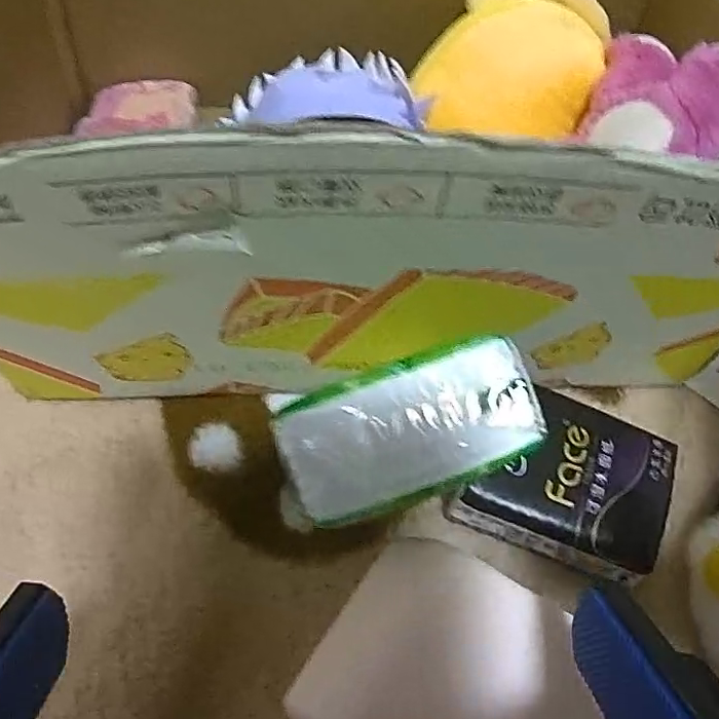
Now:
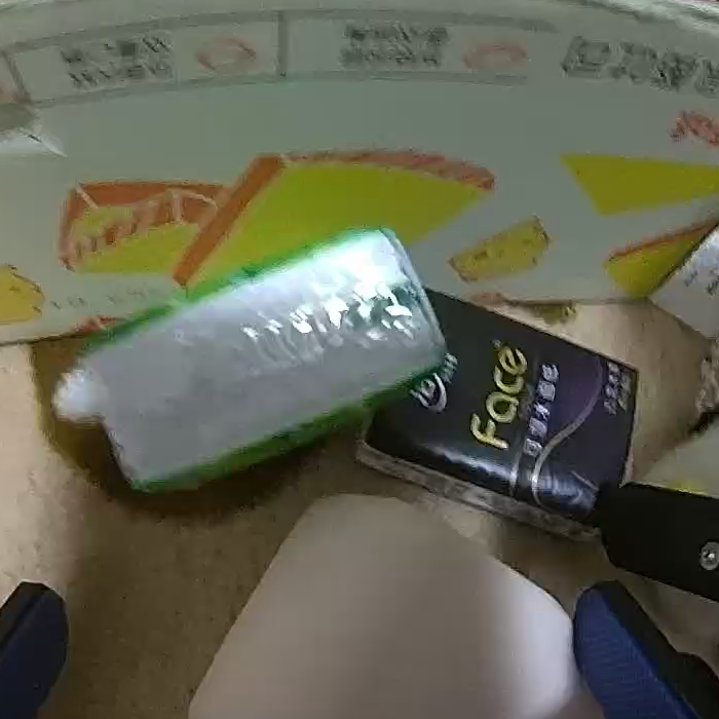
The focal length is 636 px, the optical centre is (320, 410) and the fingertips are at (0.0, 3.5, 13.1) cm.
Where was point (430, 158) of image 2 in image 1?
[532, 277]
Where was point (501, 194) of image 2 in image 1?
[579, 304]
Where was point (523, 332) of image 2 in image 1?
[585, 412]
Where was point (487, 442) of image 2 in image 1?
[557, 501]
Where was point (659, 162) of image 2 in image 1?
[704, 280]
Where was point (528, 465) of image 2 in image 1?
[589, 522]
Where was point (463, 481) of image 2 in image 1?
[537, 533]
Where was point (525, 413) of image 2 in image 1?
[587, 479]
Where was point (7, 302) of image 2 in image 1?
[155, 363]
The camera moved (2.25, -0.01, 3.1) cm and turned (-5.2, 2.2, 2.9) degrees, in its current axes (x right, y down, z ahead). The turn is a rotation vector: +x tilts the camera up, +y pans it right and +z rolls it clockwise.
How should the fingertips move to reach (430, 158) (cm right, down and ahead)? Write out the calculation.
In image 1: (532, 277)
Lens distortion: too large to triangulate
Estimated depth ≈ 11.2 cm
Right of the camera ≈ 2.1 cm
Down from the camera ≈ -4.8 cm
Offset = (right, down, depth) − fingertips = (2.1, -4.8, 11.2) − (0.0, 3.5, 13.1) = (2.1, -8.3, -1.9) cm
Between the fingers? no
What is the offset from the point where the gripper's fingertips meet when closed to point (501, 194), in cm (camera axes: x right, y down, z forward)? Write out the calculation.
In image 1: (579, 304)
Lens distortion: too large to triangulate
Estimated depth ≈ 12.5 cm
Right of the camera ≈ 3.8 cm
Down from the camera ≈ -4.6 cm
Offset = (right, down, depth) − fingertips = (3.8, -4.6, 12.5) − (0.0, 3.5, 13.1) = (3.8, -8.1, -0.6) cm
Between the fingers? no
